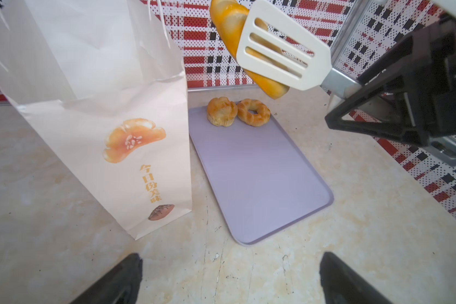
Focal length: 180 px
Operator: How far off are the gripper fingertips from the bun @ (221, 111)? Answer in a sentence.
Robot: The bun @ (221, 111) lies roughly 0.429 metres from the fingertips.
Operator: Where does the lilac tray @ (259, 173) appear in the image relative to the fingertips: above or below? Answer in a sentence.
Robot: In the image, the lilac tray @ (259, 173) is above the fingertips.
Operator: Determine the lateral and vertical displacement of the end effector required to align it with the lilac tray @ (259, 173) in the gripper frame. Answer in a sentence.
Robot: The alignment correction needed for the lilac tray @ (259, 173) in the gripper's frame is 0.074 metres right and 0.139 metres down.
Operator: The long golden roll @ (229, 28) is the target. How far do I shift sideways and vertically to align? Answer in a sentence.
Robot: For the TCP to aim directly at the long golden roll @ (229, 28), the required in-plane correction is 0.001 metres right and 0.113 metres up.
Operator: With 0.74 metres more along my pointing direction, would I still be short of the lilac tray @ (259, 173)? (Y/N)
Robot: N
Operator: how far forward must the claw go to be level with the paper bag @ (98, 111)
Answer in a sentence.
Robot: Looking down the gripper's axis, the fingertips are behind the paper bag @ (98, 111) by 0.077 metres.
